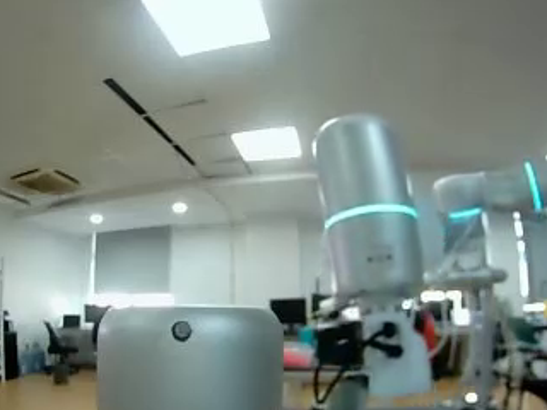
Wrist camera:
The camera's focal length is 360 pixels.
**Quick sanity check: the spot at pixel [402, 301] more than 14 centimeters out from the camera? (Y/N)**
Y

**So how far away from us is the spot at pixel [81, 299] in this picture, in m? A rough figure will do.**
5.33

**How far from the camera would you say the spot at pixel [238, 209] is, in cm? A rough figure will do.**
523

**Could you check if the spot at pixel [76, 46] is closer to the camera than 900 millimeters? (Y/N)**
N

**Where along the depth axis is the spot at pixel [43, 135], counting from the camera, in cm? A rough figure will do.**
286

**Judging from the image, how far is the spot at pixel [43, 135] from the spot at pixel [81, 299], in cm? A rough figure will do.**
355

